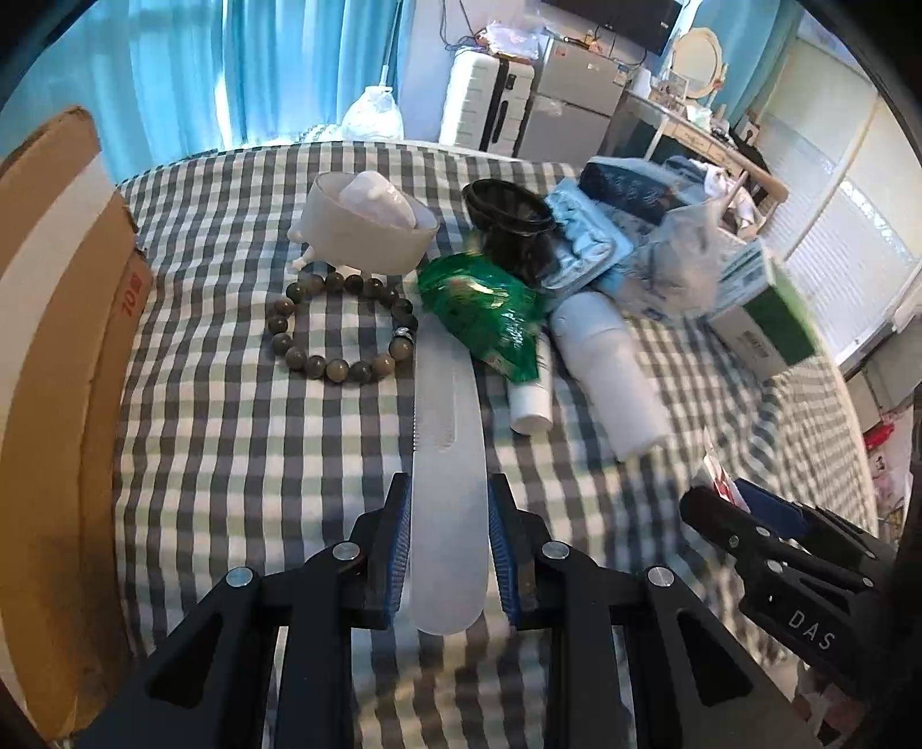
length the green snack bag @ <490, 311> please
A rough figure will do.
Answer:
7 centimetres, roughly.
